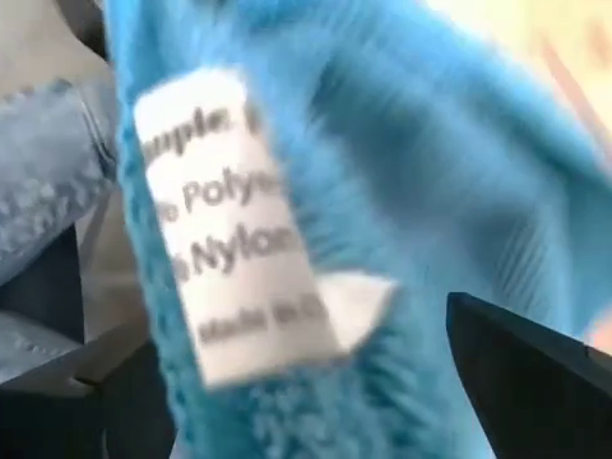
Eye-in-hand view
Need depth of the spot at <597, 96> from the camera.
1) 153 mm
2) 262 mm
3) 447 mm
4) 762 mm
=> 2) 262 mm
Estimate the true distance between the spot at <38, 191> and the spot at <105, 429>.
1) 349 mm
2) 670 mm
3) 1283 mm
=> 1) 349 mm
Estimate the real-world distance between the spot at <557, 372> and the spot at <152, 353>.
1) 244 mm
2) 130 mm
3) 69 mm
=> 3) 69 mm
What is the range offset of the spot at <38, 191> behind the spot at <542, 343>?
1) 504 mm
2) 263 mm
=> 2) 263 mm
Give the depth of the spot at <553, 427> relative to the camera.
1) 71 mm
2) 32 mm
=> 1) 71 mm
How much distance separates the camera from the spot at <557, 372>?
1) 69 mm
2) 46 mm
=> 1) 69 mm
